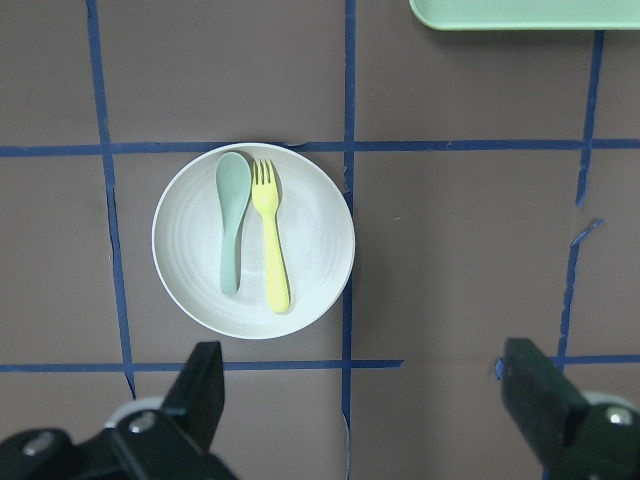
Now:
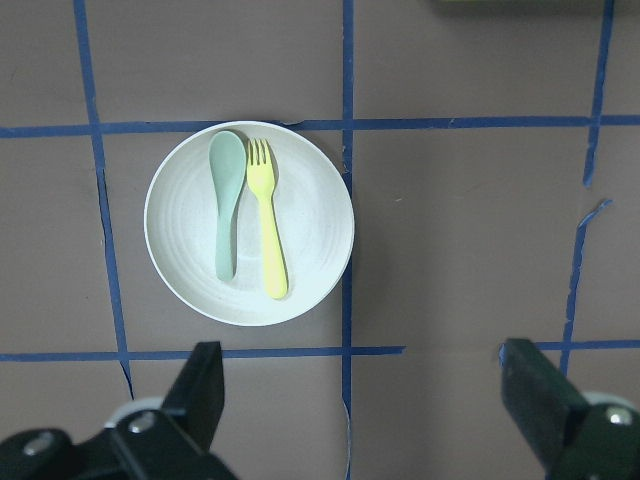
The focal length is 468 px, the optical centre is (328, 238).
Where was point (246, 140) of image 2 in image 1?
[251, 161]
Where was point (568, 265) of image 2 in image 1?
[561, 282]
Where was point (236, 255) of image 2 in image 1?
[240, 270]
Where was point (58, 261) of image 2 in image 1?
[67, 275]
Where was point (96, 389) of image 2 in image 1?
[102, 400]
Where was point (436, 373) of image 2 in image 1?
[433, 386]
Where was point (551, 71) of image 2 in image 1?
[544, 97]
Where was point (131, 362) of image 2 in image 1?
[136, 374]
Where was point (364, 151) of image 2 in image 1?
[365, 171]
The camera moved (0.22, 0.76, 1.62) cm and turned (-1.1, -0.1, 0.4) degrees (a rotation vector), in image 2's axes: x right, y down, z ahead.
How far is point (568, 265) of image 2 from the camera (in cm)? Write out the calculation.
Same point in image 1: (561, 282)
Lens distortion: small
Without the rotation = (561, 282) rotated by (1.1, 0.1, -0.4) degrees = (562, 271)
Disparity in x = 562 − 568 = -6 px, too small to triangulate
Estimated depth ≈ 48.5 cm
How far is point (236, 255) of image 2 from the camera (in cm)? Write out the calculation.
Same point in image 1: (240, 270)
Lens distortion: small
Without the rotation = (240, 270) rotated by (1.1, 0.1, -0.4) degrees = (241, 262)
Disparity in y = 262 − 255 = 7 px, too small to triangulate
Estimated depth ≈ 47.2 cm
